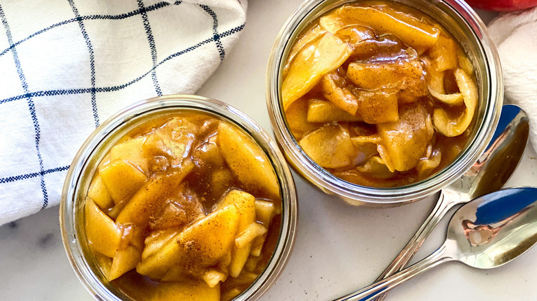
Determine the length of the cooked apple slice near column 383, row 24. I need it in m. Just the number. 0.052
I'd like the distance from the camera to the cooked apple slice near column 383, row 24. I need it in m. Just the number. 0.335
